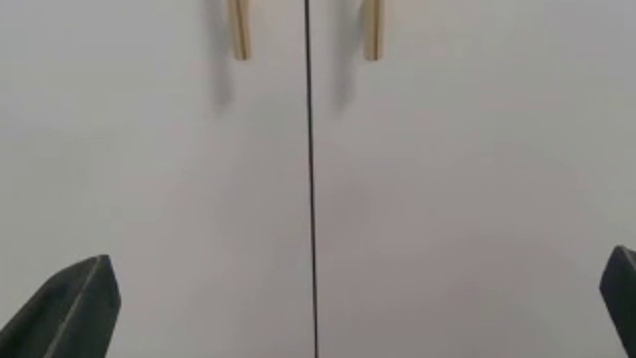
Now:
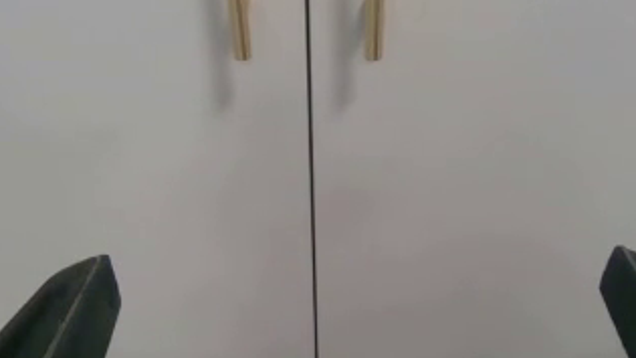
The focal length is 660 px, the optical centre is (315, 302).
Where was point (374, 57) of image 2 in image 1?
[373, 58]
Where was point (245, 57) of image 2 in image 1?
[244, 57]
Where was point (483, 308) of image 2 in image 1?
[483, 308]
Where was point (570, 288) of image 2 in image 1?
[572, 290]
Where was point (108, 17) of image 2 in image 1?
[107, 18]
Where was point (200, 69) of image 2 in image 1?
[200, 70]
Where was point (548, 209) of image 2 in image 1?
[548, 209]
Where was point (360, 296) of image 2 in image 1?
[360, 296]
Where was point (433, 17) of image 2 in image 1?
[433, 17]
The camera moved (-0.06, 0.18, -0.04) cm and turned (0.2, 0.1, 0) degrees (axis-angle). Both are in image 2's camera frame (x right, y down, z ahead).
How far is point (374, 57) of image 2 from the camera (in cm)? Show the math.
In image 1: (373, 58)
Lens distortion: small
Without the rotation = (373, 58) rotated by (-0.2, -0.1, 0) degrees = (372, 61)
Parallax in y = 61 - 57 = 4 px, too small to triangulate
Depth by eye ≈ 36.8 cm
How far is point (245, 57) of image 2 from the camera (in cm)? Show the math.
In image 1: (244, 57)
Lens distortion: small
Without the rotation = (244, 57) rotated by (-0.2, -0.1, 0) degrees = (243, 60)
Parallax in y = 60 - 57 = 3 px, too small to triangulate
Depth by eye ≈ 36.7 cm
